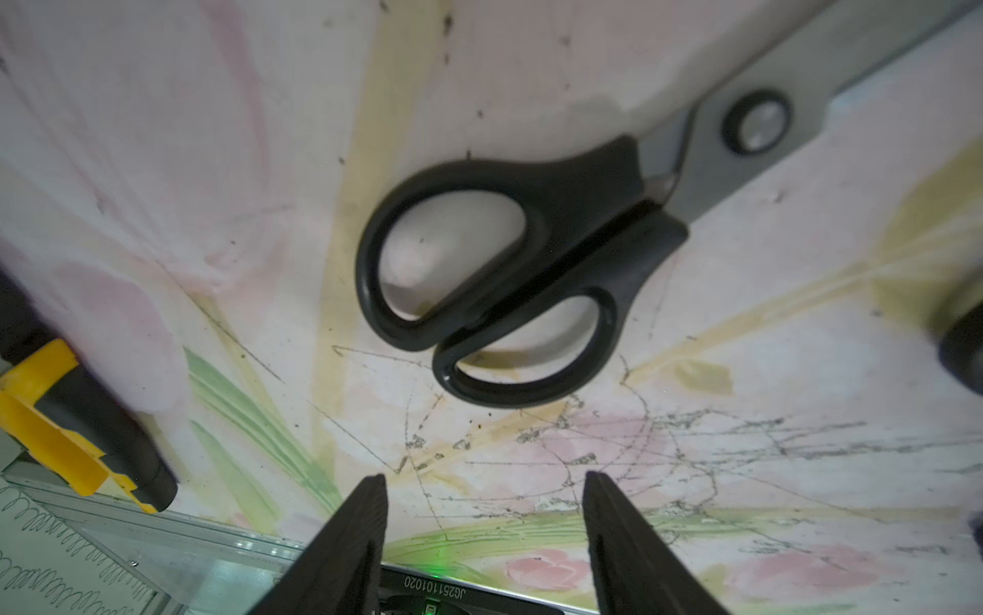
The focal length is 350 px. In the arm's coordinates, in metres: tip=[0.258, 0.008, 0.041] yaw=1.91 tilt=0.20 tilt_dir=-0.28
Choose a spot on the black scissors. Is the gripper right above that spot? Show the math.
Black scissors: pixel (609, 206)
Where the gripper would land: (495, 400)
Gap right in the image ≈ 0.023 m
Gap up in the image ≈ 0.070 m
Image right, in the arm's axes = (cos(yaw), sin(yaw)) = (cos(1.91), sin(1.91)) = (-0.333, 0.943)
Image up, in the arm's axes = (-sin(yaw), cos(yaw)) = (-0.943, -0.333)
Move = gap right × image right + gap up × image up = 0.023 × (-0.333, 0.943) + 0.070 × (-0.943, -0.333) = (-0.074, -0.002) m
New position = tip + move = (0.258, 0.008) + (-0.074, -0.002) = (0.184, 0.006) m
Length of the move = √((-0.074)² + (-0.002)²) = 0.074 m
Lined up (within 0.02 m)? 0.074 ≥ 0.02, so no
